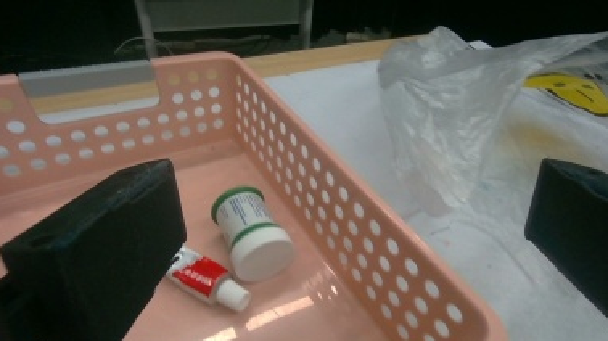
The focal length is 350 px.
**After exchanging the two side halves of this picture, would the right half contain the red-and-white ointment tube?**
yes

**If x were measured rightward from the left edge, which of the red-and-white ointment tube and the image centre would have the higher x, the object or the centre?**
the centre

